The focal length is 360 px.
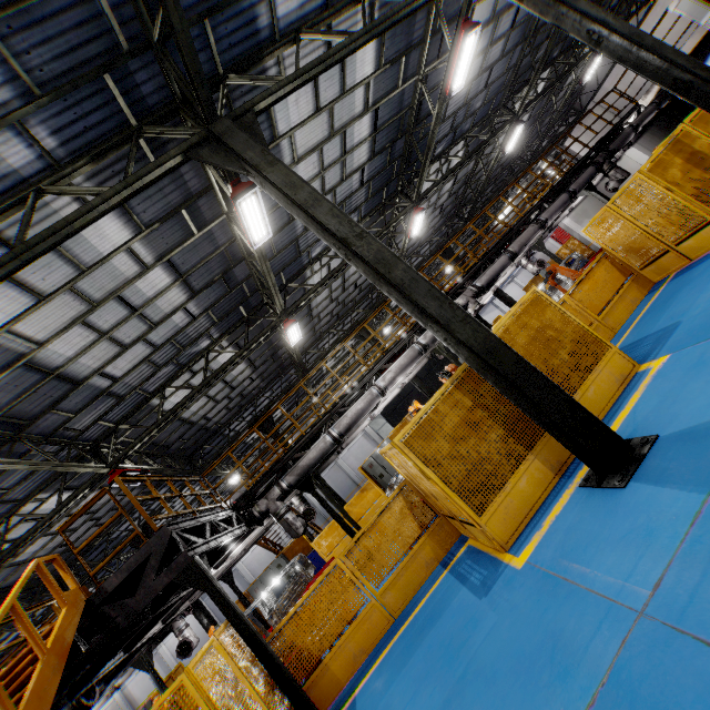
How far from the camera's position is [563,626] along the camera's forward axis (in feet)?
11.0

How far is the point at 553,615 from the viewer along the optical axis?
3.54m

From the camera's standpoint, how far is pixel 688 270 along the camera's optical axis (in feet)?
25.7

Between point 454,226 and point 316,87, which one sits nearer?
point 316,87

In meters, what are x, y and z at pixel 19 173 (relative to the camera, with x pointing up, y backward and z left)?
(2.82, -5.53, 5.23)

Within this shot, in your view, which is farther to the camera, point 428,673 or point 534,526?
point 534,526

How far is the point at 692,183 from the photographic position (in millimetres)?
7629

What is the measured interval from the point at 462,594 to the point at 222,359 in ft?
39.5

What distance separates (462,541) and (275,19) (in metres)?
10.5

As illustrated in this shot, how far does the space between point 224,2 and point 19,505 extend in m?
14.3

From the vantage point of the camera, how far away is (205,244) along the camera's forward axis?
31.0 feet

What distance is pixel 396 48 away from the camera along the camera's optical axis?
31.9ft

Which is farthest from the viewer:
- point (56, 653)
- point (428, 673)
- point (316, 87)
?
point (316, 87)

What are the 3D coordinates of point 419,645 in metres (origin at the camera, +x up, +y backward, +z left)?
(-4.23, -5.18, -0.95)

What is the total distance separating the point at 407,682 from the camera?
4.71 metres

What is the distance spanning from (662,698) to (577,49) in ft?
93.0

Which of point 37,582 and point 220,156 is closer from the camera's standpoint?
point 220,156

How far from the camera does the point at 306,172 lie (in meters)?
10.5

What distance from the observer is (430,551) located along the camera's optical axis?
6.92m

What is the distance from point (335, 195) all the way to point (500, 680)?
12560mm

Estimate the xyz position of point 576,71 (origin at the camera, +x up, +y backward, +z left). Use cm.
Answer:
(1860, -2330, -1452)

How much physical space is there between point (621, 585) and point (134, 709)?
39.6 m

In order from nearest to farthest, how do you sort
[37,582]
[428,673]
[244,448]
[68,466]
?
[428,673]
[68,466]
[37,582]
[244,448]
